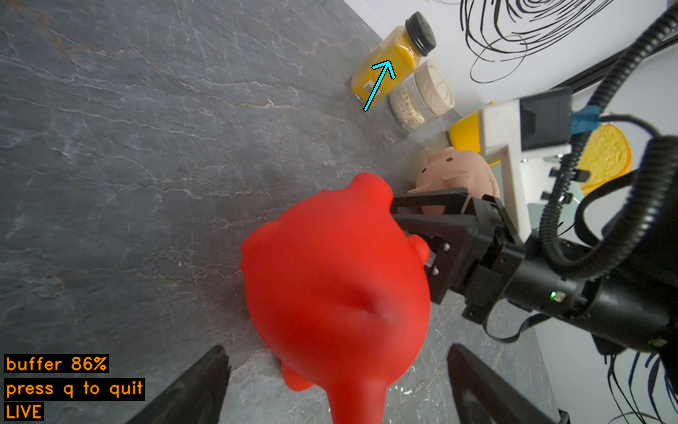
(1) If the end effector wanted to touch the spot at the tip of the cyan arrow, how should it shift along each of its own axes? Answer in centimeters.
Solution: right 6.4 cm, up 11.2 cm and forward 27.3 cm
